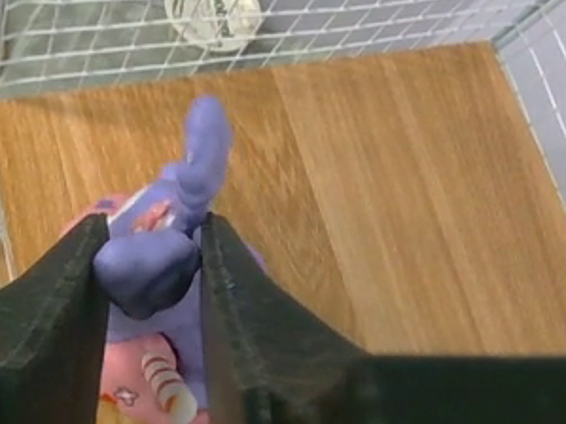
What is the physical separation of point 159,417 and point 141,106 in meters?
0.093

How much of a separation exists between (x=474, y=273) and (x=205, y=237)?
14.5cm

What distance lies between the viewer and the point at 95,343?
12.2 cm

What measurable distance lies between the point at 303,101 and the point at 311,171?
0.025 meters

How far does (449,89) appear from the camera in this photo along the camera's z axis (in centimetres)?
27.4

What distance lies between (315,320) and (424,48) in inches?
7.92

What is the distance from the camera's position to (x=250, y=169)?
0.758ft

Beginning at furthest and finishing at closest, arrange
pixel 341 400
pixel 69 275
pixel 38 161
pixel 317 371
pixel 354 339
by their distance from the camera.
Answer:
1. pixel 354 339
2. pixel 38 161
3. pixel 69 275
4. pixel 317 371
5. pixel 341 400

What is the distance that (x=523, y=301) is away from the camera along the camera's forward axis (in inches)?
10.14

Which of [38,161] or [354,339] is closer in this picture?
[38,161]

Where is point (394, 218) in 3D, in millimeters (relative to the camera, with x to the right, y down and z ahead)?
(35, 2, 247)

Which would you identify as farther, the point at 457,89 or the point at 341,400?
the point at 457,89

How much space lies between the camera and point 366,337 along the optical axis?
23.0 cm

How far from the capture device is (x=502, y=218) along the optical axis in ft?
0.870

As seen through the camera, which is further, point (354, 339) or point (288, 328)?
point (354, 339)

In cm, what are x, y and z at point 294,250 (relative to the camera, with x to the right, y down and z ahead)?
(0.3, 1.1, 22.9)

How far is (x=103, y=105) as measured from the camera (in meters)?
0.217

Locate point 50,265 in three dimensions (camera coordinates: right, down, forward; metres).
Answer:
(-0.035, 0.008, 0.109)

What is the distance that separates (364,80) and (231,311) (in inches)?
7.02

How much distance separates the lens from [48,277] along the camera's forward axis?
0.104 meters

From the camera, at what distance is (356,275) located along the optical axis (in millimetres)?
235

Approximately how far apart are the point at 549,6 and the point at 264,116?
115 mm

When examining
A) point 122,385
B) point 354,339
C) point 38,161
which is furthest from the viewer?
point 354,339
